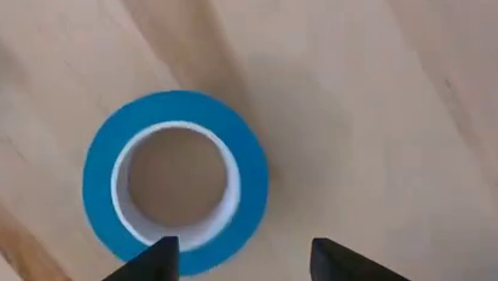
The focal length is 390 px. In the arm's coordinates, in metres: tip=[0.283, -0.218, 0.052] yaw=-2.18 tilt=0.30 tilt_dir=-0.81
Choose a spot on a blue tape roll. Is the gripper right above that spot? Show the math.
Blue tape roll: pixel (215, 238)
Where the gripper would land: (236, 246)
Offset right in the picture: about -0.007 m
Offset up in the picture: about 0.003 m
Picture right, in the arm's axes = (cos(yaw), sin(yaw)) = (cos(-2.18), sin(-2.18)) = (-0.572, -0.820)
Picture up, in the arm's axes = (-sin(yaw), cos(yaw)) = (0.820, -0.572)
Move = offset right * picture right + offset up * picture up = -0.007 * (-0.572, -0.820) + 0.003 * (0.820, -0.572) = (0.006, 0.004) m
Goal = tip + move = (0.283, -0.218) + (0.006, 0.004) = (0.289, -0.214) m
Length of the move = sqrt(0.006^2 + 0.004^2) = 0.007 m
Lined up (within 0.02 m)? 0.007 < 0.02, so yes
